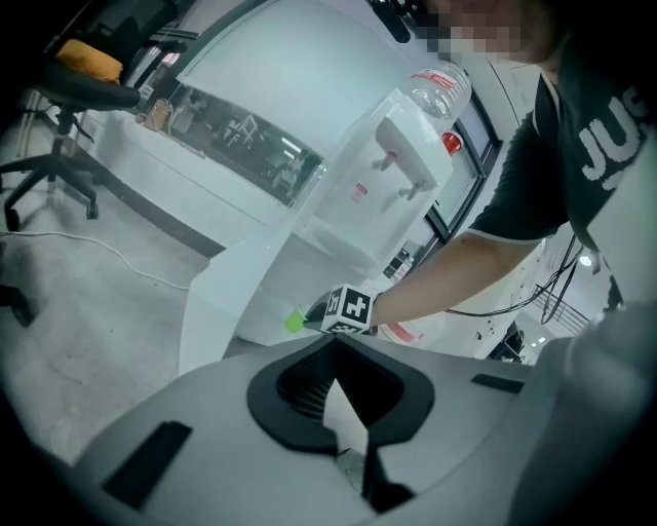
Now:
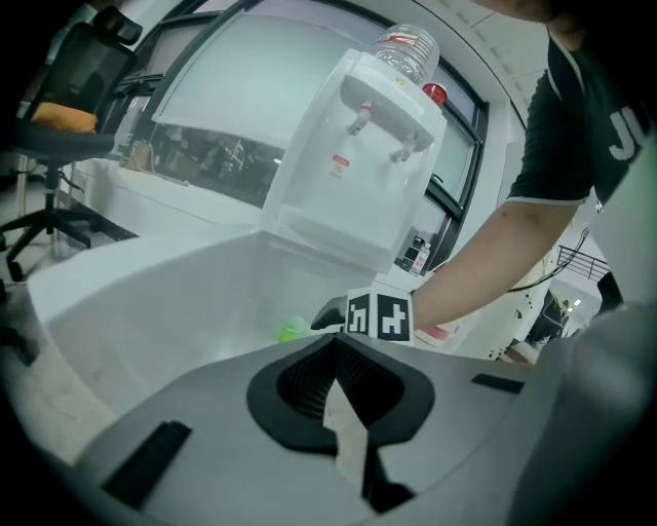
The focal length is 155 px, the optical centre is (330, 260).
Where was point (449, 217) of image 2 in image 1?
[436, 237]
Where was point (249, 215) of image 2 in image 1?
[264, 203]
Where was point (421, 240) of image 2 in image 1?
[406, 253]
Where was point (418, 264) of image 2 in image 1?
[399, 274]
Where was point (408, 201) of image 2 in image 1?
[403, 229]
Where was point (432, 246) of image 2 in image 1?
[415, 260]
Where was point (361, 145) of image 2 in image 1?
[380, 179]
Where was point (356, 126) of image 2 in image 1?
[382, 166]
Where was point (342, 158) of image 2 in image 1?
[363, 187]
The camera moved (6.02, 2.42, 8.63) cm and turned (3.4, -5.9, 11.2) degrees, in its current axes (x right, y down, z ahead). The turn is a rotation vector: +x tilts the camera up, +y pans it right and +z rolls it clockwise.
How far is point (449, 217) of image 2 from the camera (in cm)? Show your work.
In image 1: (436, 237)
Lens distortion: too large to triangulate
Depth by eye ~ 116.3 cm
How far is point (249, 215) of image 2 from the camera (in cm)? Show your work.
In image 1: (264, 203)
Lens distortion: small
Without the rotation = (264, 203) rotated by (-3.4, 5.9, -11.2) degrees = (275, 227)
Shift in x = 275 - 249 = 26 px
Pixels from centre = 275 - 330 = -55 px
Depth = (focal length * move right - pixels from centre * move ahead) / shift = (155 * 6.02 - (-55) * 8.63) / 26 = (933.1 - (-474.65)) / 26 = 1407.75 / 26 = 54.1 cm
